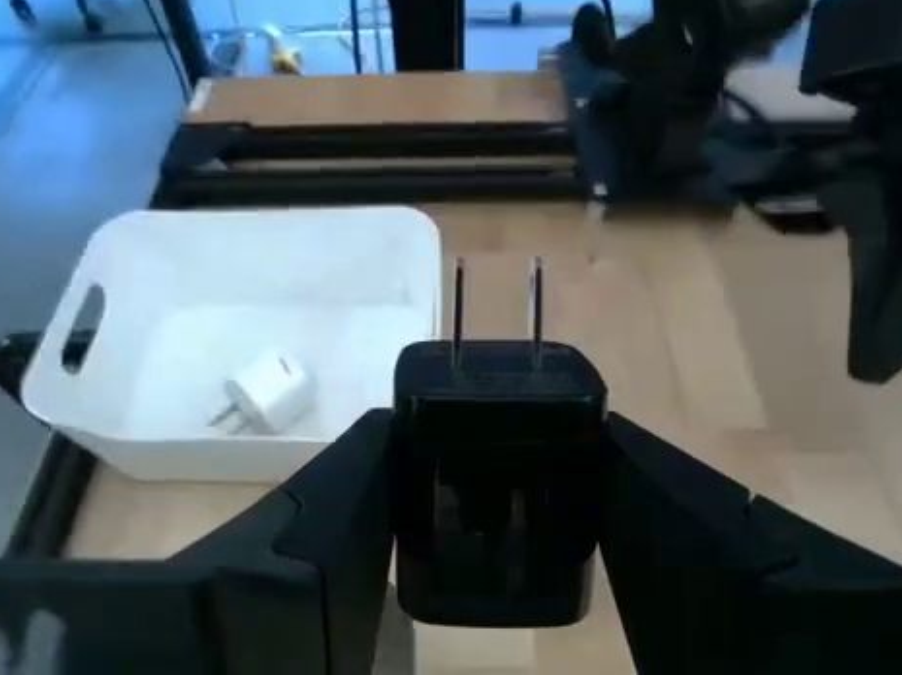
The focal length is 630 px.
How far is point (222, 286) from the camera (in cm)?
39.2
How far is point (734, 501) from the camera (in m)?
0.072
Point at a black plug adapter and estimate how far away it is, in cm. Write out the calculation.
Location: (499, 485)
Edge pixels: (392, 445), (600, 445)
Size in the image = 600 - 392 = 208 px
Actual size ≈ 3.1 cm
Depth = focal length * actual size / size in the image = 630 * 3.1 / 208 = 9.4 cm
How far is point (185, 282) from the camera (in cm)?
38.8
